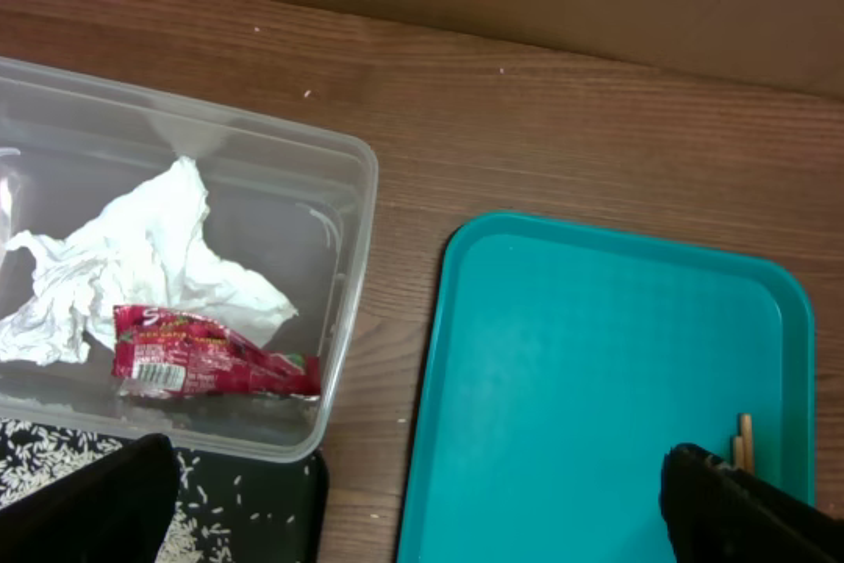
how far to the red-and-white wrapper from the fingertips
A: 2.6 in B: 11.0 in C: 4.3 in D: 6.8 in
B

